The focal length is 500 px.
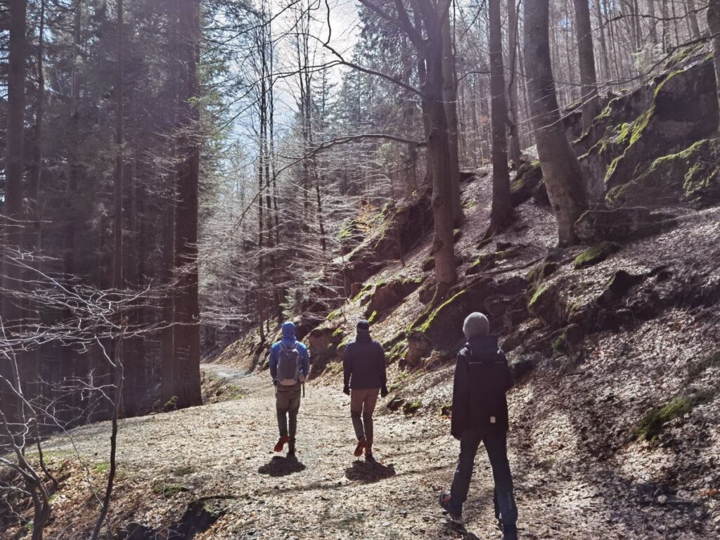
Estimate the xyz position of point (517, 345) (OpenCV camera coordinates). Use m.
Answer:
(2.77, 1.33, 8.77)

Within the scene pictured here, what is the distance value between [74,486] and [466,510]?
627 centimetres

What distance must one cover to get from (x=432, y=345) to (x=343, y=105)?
3445 centimetres

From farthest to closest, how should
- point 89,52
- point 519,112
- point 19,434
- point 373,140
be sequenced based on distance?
point 519,112 > point 373,140 > point 89,52 > point 19,434

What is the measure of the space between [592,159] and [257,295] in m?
21.9

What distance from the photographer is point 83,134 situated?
17.8 m

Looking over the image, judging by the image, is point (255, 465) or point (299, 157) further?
point (299, 157)

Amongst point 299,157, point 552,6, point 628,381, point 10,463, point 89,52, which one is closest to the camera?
point 10,463

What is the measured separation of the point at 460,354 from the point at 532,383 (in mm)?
3791

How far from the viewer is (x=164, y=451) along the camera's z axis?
8.25 m

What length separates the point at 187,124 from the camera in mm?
13781

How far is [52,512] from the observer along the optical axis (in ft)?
23.9

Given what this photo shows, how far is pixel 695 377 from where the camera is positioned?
519cm

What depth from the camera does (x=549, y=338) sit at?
8.04 meters

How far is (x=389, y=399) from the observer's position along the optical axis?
10328mm

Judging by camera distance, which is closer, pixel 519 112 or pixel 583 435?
pixel 583 435

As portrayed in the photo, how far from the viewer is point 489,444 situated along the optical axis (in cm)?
414

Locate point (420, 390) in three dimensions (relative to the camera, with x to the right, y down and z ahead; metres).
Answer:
(1.18, 2.35, 9.68)

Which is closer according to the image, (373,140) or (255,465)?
(255,465)

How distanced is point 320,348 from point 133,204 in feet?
34.5

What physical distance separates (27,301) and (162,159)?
16.9ft

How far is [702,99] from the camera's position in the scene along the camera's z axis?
10.9m

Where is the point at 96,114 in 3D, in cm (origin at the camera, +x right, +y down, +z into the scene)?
(-1021, -601, 1927)
